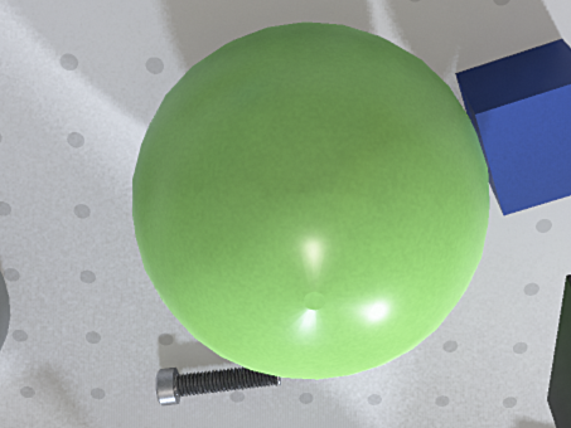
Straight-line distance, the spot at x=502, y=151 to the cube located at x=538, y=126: 0.009 meters.
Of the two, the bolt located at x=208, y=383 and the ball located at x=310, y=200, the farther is the bolt.
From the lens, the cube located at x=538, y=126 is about 0.165 meters away.
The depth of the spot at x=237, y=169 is 0.133 meters.
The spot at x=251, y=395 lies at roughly 0.230 meters from the camera.
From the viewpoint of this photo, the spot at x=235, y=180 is 0.133 meters away.
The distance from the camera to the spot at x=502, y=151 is 0.168 meters.
